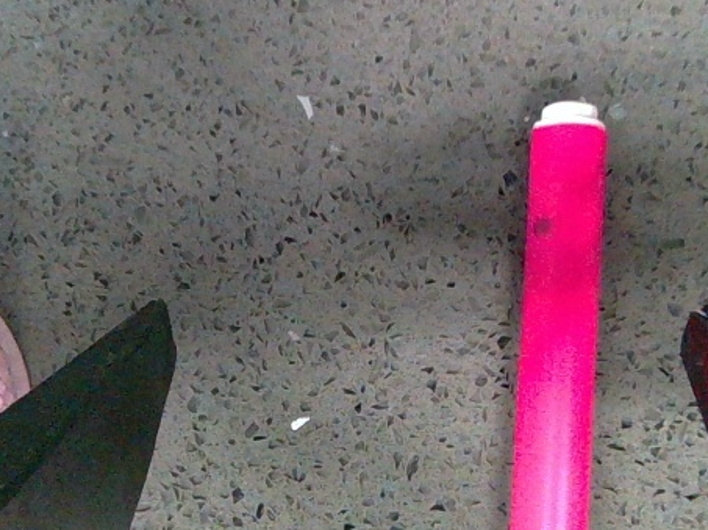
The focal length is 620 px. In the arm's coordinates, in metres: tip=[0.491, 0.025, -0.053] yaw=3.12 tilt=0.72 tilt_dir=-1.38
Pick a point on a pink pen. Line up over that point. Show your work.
Pink pen: at (555, 394)
Where the gripper would land: (429, 316)
Gap right in the image: about 0.025 m
Gap up in the image: about -0.012 m
Image right, in the arm's axes = (cos(yaw), sin(yaw)) = (cos(3.12), sin(3.12)) = (-1.000, 0.022)
Image up, in the arm's axes = (-sin(yaw), cos(yaw)) = (-0.022, -1.000)
Move = gap right * image right + gap up * image up = 0.025 * (-1.000, 0.022) + (-0.012) * (-0.022, -1.000) = (-0.025, 0.013) m
Target = tip + move = (0.491, 0.025) + (-0.025, 0.013) = (0.466, 0.038) m
Length of the move = sqrt((-0.025)^2 + 0.013^2) = 0.028 m
Lined up before moving (within 0.02 m)? 0.028 >= 0.02, so no
